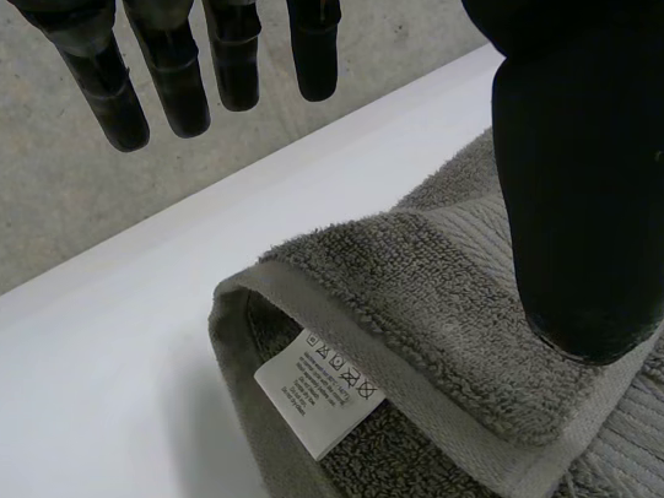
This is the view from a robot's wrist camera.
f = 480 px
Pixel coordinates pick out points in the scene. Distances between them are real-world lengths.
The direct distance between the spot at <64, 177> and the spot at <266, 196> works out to 247 mm.
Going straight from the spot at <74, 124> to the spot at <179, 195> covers 143 mm.
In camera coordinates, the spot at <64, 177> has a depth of 560 mm.
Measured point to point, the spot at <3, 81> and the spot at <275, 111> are 311 mm apart.
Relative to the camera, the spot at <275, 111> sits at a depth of 651 mm.
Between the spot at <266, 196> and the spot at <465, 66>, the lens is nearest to the spot at <266, 196>.
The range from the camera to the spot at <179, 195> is 619 mm.
